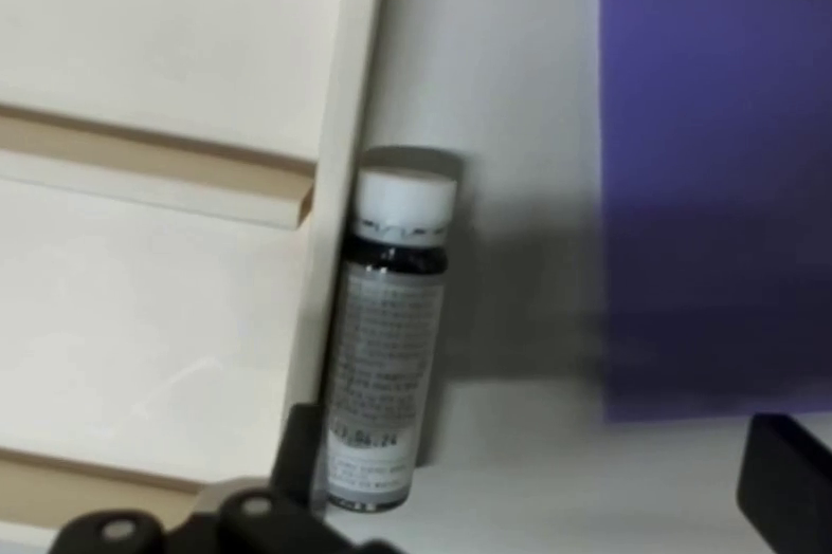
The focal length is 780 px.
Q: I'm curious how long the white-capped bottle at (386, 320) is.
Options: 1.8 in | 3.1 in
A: 3.1 in
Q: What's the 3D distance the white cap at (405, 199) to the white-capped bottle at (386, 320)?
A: 1.0 in
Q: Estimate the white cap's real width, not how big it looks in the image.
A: 0.8 in
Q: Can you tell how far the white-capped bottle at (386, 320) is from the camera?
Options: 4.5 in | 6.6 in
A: 6.6 in
